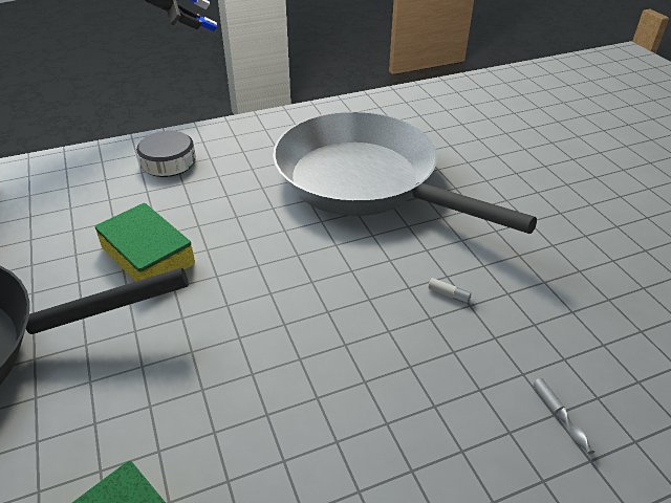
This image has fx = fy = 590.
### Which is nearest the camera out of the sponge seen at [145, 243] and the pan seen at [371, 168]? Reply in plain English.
The nearer one is the sponge.

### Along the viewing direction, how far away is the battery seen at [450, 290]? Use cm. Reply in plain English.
Approximately 70.3 cm.

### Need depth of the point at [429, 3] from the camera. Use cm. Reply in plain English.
Its depth is about 253.1 cm.

